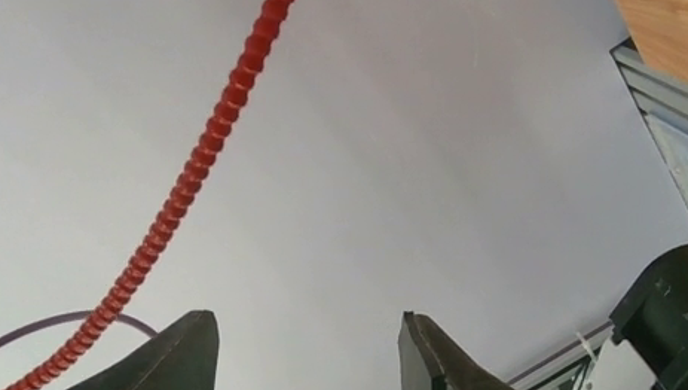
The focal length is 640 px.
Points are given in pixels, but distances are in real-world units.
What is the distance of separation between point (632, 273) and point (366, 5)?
0.44m

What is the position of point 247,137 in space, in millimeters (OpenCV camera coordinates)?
(-94, -55, 621)

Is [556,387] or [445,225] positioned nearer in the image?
[445,225]

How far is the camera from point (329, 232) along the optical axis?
0.67 m

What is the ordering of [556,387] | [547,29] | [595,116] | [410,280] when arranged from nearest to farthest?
[547,29], [595,116], [410,280], [556,387]

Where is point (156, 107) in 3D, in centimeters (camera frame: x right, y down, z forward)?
(-17.6, -8.1, 59.9)

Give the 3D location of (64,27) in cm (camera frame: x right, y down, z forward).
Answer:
(-24.6, -14.6, 56.2)

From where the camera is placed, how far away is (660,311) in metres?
0.37

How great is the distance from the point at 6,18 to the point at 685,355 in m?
0.57

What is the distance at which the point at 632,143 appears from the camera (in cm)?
67.0

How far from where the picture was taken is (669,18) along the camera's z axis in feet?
1.54

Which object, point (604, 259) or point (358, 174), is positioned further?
point (604, 259)

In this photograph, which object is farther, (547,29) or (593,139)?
(593,139)

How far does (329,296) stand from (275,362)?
10.8cm

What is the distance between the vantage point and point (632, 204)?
700mm

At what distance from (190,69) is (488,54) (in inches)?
10.95

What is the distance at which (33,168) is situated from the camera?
610mm

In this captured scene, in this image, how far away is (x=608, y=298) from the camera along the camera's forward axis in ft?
2.46

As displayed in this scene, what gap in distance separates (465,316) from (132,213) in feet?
1.27

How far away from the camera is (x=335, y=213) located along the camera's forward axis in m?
0.66

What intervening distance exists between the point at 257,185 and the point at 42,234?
22.5 centimetres

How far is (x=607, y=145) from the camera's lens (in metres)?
0.67

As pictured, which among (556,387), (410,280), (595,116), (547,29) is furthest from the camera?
(556,387)
